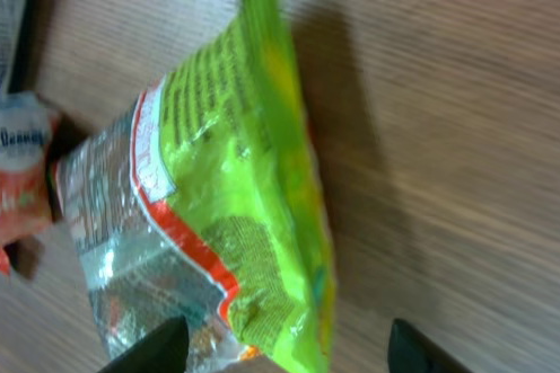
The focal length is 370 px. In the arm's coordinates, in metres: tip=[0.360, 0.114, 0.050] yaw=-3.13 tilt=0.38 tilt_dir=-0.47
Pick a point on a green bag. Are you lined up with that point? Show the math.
Green bag: pixel (235, 213)
Going straight down, the gripper lands at: (301, 311)
Offset right in the picture ≈ -0.022 m
Offset up in the picture ≈ 0.026 m
Picture right, in the arm's axes = (cos(yaw), sin(yaw)) = (cos(-3.13), sin(-3.13)) = (-1.000, -0.012)
Picture up, in the arm's axes = (-sin(yaw), cos(yaw)) = (0.012, -1.000)
Move = offset right · picture right + offset up · picture up = -0.022 · (-1.000, -0.012) + 0.026 · (0.012, -1.000) = (0.022, -0.026) m
New position = tip + move = (0.360, 0.114) + (0.022, -0.026) = (0.382, 0.088) m
Length of the move = √(0.022² + (-0.026)²) = 0.034 m
Lined up (within 0.02 m)? 0.034 ≥ 0.02, so no
